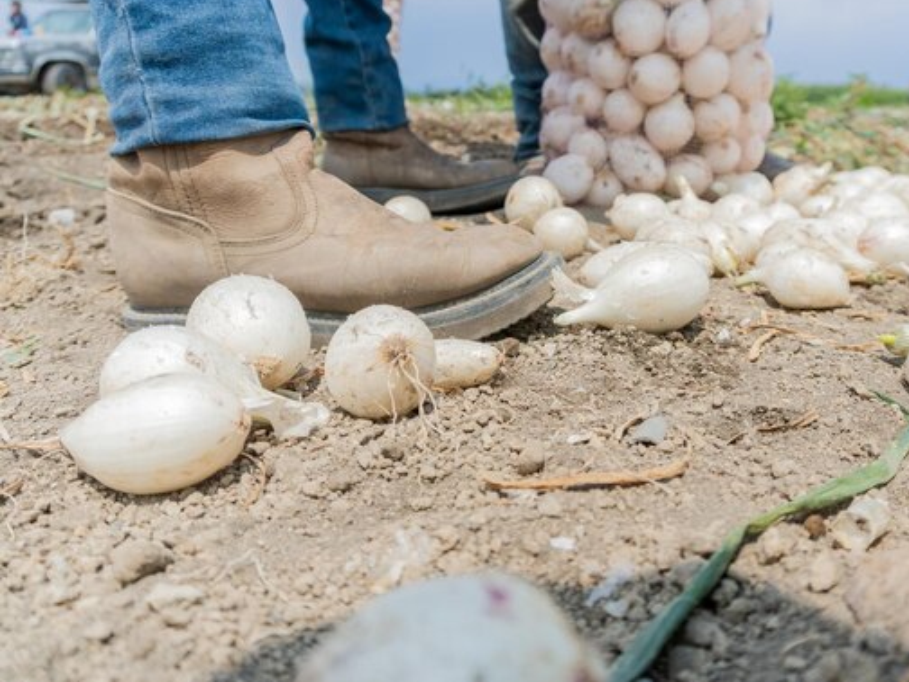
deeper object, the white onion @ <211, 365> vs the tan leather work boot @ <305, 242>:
tan leather work boot
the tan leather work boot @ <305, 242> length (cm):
30
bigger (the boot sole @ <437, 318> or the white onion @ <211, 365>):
boot sole
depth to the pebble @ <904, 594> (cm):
64
